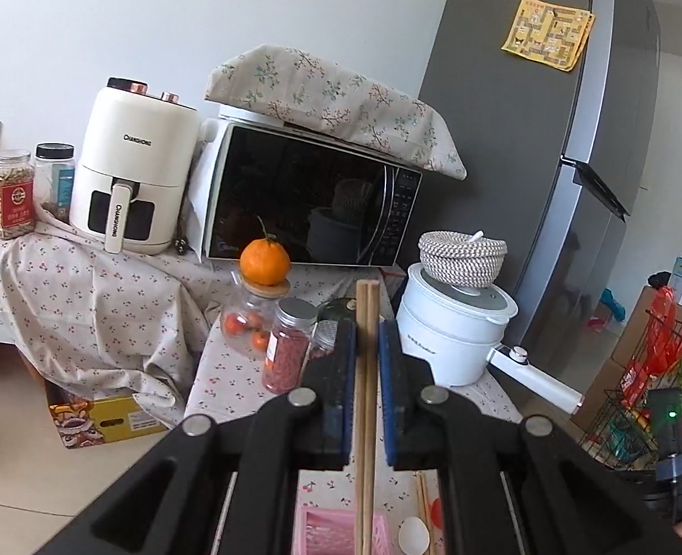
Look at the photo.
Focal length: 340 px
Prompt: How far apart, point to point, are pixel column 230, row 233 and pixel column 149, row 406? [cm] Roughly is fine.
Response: Looks like 40 cm.

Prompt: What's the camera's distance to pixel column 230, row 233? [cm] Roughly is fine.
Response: About 58 cm from the camera.

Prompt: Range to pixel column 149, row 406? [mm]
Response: About 584 mm from the camera.

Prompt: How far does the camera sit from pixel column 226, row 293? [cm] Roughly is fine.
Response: 65 cm or so.

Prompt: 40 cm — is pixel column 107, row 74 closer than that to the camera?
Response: no

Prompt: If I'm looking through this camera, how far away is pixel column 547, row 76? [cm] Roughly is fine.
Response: Approximately 60 cm.

